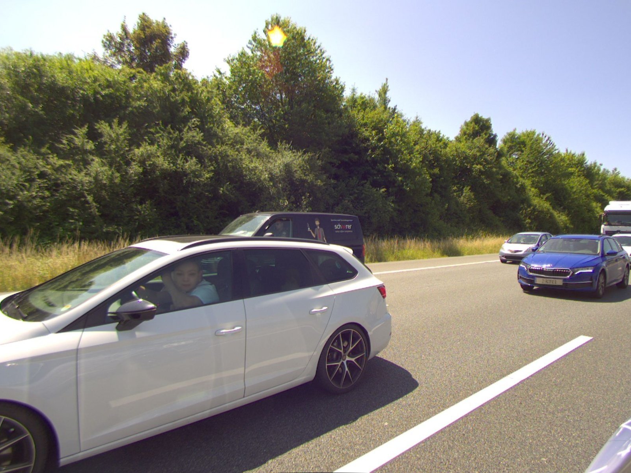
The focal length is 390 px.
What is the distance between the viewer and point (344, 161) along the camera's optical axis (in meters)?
27.7

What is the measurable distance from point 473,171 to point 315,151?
22.7 metres

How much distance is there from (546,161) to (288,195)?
4637cm

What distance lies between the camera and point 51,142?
597 inches

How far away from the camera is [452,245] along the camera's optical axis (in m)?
24.3

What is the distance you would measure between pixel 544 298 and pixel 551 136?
180 feet

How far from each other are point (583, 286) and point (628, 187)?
8895cm

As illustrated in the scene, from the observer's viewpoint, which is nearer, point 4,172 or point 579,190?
point 4,172

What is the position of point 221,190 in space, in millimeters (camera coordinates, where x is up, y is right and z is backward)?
(1894, -4049, -16906)

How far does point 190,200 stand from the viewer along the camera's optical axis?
16.6m

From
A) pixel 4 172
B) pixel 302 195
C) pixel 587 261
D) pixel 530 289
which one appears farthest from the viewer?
pixel 302 195

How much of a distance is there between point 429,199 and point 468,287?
22456 mm

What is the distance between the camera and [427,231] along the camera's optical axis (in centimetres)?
2925

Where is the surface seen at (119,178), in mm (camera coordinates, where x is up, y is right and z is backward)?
(2101, -7346, -14730)

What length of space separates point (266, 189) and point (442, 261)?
907 centimetres

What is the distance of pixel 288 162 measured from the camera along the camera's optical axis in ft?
62.5

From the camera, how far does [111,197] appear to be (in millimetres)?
15198

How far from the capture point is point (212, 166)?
711 inches

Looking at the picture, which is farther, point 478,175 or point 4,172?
point 478,175

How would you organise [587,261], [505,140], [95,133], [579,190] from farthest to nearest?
[505,140] > [579,190] > [95,133] > [587,261]

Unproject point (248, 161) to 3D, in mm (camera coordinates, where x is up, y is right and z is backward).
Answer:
(3327, -3090, -18023)

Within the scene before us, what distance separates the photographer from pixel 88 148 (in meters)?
15.9
